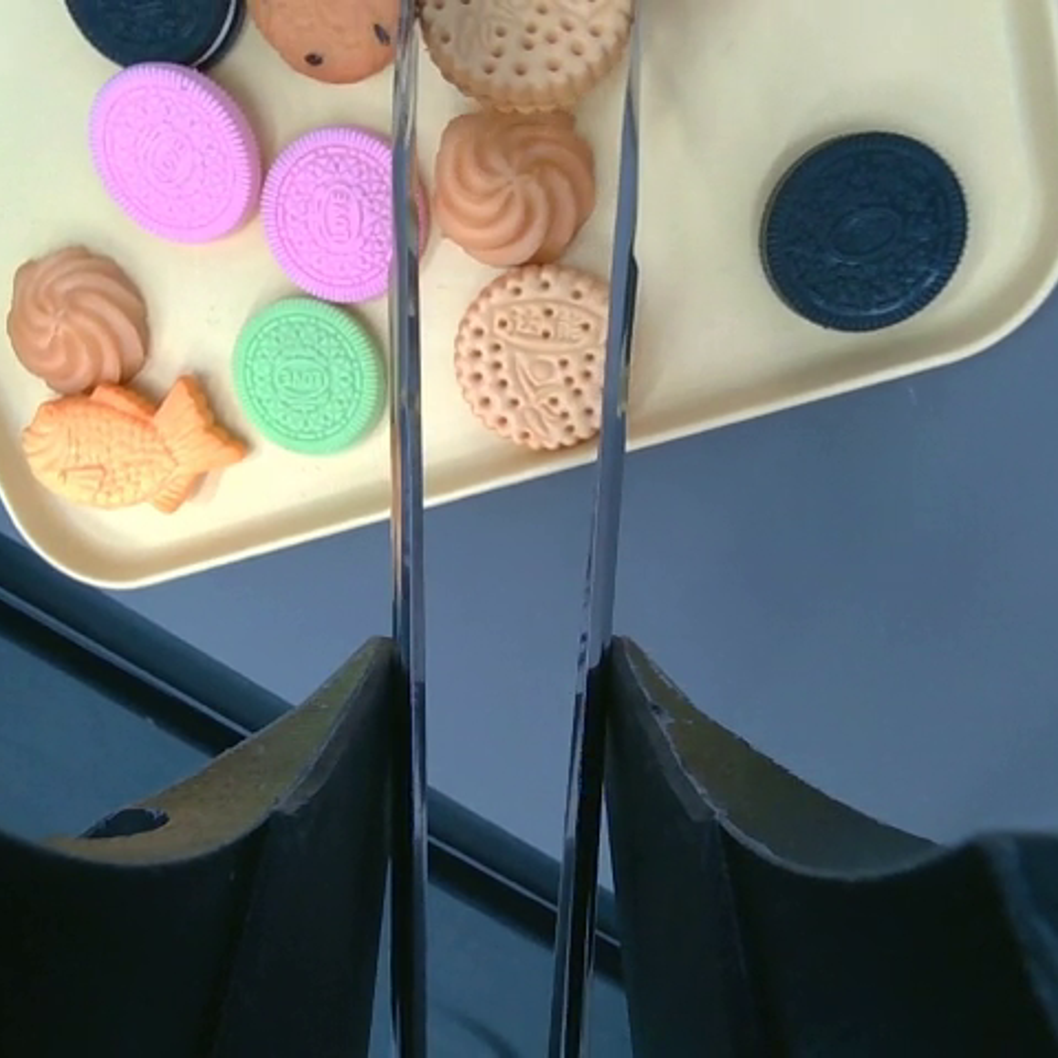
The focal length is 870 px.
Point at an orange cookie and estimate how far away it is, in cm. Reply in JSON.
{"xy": [532, 336], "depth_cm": 22.6}
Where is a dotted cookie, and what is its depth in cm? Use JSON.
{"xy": [512, 54], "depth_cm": 19.5}
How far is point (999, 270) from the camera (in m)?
0.212
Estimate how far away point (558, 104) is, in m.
0.203
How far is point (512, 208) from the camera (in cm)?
21.5
